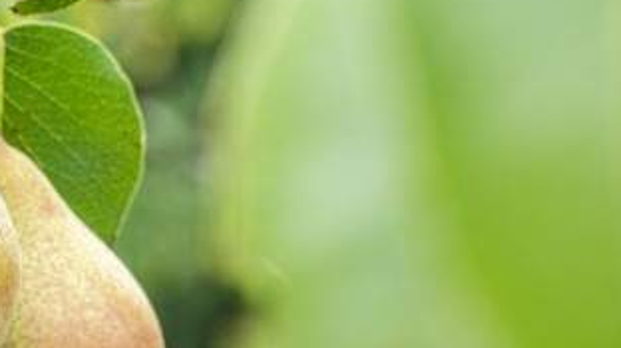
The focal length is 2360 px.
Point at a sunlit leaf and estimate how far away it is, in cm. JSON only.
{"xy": [68, 116], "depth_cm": 56.8}
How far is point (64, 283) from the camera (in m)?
0.51
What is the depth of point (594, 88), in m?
0.27
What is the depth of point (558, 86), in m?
0.27
